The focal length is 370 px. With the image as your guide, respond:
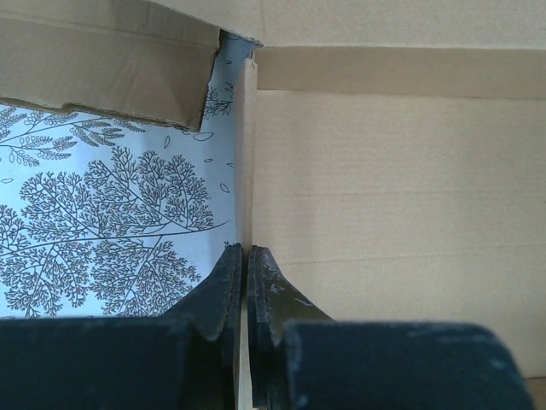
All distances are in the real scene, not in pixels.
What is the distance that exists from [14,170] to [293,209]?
0.519 ft

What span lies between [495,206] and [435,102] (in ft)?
0.244

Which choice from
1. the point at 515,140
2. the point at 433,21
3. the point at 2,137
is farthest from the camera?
the point at 515,140

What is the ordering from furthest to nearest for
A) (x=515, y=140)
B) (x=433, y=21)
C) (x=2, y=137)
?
(x=515, y=140)
(x=2, y=137)
(x=433, y=21)

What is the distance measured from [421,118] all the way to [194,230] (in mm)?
147

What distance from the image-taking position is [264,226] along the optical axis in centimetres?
20.5

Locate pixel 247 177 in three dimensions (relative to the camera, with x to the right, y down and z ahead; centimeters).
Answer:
(-1.0, -1.1, 14.0)

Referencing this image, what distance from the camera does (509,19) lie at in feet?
0.537

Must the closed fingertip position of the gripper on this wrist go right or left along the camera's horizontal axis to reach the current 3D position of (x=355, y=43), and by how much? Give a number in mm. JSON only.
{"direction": "right", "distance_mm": 42}

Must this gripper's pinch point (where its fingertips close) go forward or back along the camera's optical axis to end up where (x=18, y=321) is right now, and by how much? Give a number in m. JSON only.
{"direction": "back", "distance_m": 0.117}

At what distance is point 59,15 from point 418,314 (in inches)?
10.52

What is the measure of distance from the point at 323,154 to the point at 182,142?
3.17 inches

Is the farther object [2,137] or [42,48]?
[2,137]

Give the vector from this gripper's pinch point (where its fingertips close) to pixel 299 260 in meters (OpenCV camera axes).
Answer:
(0.024, 0.011, 0.061)

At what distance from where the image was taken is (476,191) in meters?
0.227

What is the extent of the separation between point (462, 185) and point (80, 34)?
0.759 ft

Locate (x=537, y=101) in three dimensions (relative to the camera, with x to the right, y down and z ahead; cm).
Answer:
(16.1, -6.3, 23.0)

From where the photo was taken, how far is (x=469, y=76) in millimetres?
191

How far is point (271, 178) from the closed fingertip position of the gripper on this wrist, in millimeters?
65

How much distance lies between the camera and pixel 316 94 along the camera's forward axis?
0.204 meters

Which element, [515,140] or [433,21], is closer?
[433,21]

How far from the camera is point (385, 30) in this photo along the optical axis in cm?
15.2

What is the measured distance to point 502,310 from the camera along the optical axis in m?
0.236

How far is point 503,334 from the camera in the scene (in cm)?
23.8

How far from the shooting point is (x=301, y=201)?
8.18 inches

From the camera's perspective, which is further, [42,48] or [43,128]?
[43,128]

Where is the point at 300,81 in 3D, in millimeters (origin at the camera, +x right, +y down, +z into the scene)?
(14, -63, 188)
